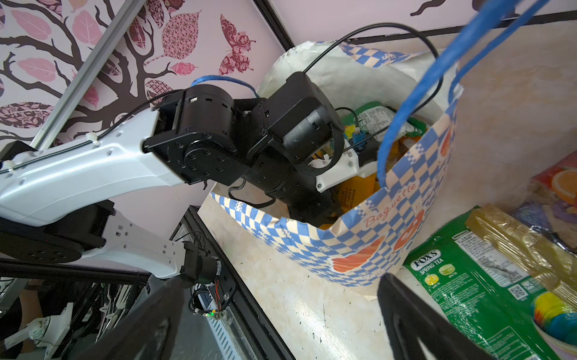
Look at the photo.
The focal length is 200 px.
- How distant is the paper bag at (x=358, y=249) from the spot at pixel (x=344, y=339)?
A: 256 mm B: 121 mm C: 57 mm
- A
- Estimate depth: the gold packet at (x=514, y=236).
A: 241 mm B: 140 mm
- A
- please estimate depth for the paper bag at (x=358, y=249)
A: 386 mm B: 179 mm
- B
